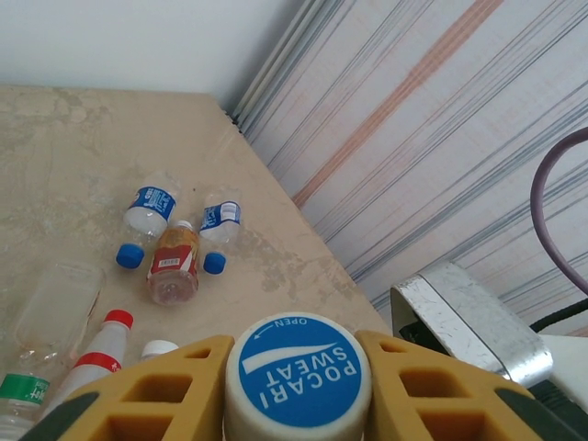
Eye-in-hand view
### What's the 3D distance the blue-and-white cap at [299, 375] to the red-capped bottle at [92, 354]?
14.3 inches

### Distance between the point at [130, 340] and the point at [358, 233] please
20.2 inches

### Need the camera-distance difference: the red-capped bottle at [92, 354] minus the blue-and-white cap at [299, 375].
11.2 inches

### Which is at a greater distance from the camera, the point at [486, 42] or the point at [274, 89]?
The point at [274, 89]

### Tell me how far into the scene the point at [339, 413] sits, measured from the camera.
2.6 inches

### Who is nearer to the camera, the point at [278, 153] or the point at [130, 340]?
The point at [130, 340]

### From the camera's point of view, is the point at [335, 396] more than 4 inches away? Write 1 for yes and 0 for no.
0

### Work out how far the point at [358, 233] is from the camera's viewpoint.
31.1 inches

